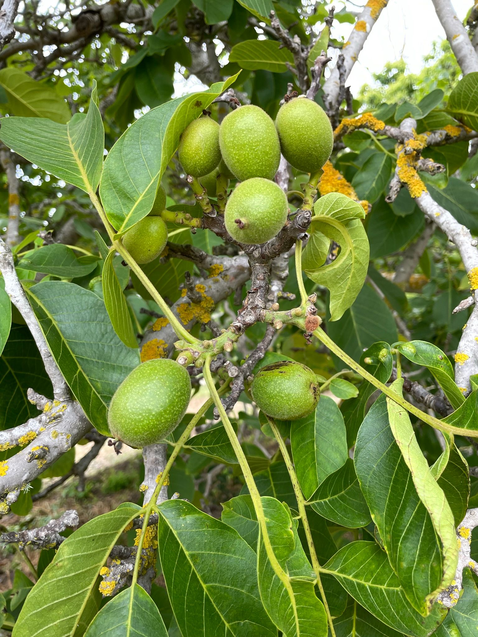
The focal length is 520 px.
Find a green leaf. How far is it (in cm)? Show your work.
Pixel: (425, 495)
Edge pixels: (394, 382), (450, 583)
Apparent size = sqrt((450 - 394)^2 + (583 - 382)^2) = 209 px
True size: about 9.0 cm
Depth = focal length * true size / apparent size = 520 * 9.0 / 209 = 22.4 cm
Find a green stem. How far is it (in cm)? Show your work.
Pixel: (390, 391)
Edge pixels: (313, 335), (475, 437)
Apparent size = sqrt((475 - 313)^2 + (437 - 335)^2) = 191 px
True size: about 9.4 cm
Depth = focal length * true size / apparent size = 520 * 9.4 / 191 = 25.6 cm
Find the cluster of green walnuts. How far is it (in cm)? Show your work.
Pixel: (246, 225)
Edge pixels: (162, 439), (289, 100)
Apparent size = sqrt((289 - 162)^2 + (439 - 100)^2) = 362 px
True size: about 18.9 cm
Depth = focal length * true size / apparent size = 520 * 18.9 / 362 = 27.1 cm
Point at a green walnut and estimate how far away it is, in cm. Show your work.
Pixel: (150, 402)
Edge pixels: (120, 439), (180, 365)
Apparent size = sqrt((180 - 120)^2 + (439 - 365)^2) = 95 px
True size: about 4.5 cm
Depth = focal length * true size / apparent size = 520 * 4.5 / 95 = 24.6 cm
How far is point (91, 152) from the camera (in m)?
0.303
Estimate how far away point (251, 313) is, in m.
0.291
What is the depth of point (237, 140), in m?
0.266
